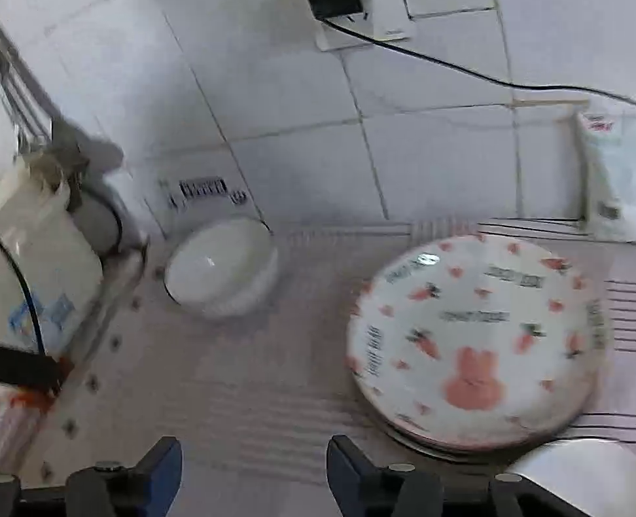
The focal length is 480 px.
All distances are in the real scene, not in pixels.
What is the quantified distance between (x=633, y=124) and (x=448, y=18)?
0.182m

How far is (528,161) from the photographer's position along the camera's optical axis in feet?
1.451

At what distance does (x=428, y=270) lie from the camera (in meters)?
0.409

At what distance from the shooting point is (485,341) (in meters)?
0.362

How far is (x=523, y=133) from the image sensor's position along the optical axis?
425 millimetres

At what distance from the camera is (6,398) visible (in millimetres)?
477

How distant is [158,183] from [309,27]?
275mm

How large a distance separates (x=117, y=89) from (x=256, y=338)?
0.316 metres

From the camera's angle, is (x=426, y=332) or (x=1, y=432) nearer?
(x=426, y=332)

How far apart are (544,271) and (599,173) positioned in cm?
11.4

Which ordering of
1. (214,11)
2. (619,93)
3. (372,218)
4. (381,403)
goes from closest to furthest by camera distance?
(381,403), (619,93), (214,11), (372,218)

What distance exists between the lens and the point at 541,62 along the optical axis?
37.5cm

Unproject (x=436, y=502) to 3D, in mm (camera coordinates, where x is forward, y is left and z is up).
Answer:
(76, -22, -41)

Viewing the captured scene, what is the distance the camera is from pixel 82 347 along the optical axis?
1.652 feet

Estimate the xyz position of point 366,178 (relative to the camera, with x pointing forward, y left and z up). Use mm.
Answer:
(507, -51, 83)

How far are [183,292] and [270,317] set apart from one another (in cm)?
8.9

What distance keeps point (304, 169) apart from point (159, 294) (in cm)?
21.3

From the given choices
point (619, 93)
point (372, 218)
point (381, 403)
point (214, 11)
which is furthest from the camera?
point (372, 218)

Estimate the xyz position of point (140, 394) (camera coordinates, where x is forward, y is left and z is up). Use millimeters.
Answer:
(430, 168, -128)

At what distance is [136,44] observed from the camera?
45.1 centimetres

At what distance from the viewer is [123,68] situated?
1.550 ft

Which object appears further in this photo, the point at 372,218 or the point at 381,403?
the point at 372,218

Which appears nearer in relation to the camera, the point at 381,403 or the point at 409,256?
the point at 381,403
